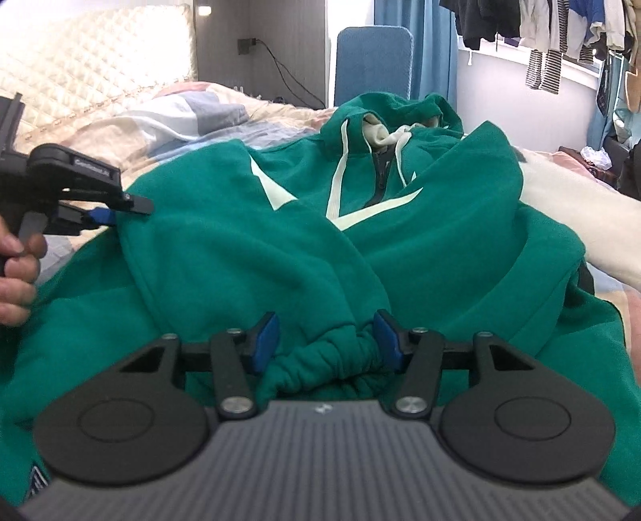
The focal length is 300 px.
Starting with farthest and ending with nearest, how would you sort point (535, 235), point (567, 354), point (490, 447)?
1. point (535, 235)
2. point (567, 354)
3. point (490, 447)

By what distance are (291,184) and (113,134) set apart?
45.8cm

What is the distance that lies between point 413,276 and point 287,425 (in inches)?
6.70

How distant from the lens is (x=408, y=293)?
199 mm

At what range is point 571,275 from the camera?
155 mm

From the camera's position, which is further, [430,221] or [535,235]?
[430,221]

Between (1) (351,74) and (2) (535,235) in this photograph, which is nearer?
(2) (535,235)

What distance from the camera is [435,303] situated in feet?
0.623

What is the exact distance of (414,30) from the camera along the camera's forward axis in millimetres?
1601

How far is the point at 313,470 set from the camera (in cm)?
3.9

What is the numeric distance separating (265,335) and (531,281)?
0.503 ft

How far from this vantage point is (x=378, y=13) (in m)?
1.614

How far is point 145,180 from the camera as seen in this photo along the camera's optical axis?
0.270 meters

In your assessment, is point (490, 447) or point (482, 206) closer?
point (490, 447)

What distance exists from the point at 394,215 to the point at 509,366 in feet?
0.689

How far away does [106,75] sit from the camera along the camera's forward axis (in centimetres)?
67.5

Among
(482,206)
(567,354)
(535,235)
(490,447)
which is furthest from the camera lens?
(482,206)

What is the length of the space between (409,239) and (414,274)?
0.141 ft

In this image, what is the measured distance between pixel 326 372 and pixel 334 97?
148.3cm

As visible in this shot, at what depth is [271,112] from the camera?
818 mm

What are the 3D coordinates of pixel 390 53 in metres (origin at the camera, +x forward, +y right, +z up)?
(1.141, 0.293, 0.915)

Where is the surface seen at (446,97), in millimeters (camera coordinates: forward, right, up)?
(1799, 850, 1090)

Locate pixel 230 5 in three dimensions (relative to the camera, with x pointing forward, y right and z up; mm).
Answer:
(1083, -498, 1263)
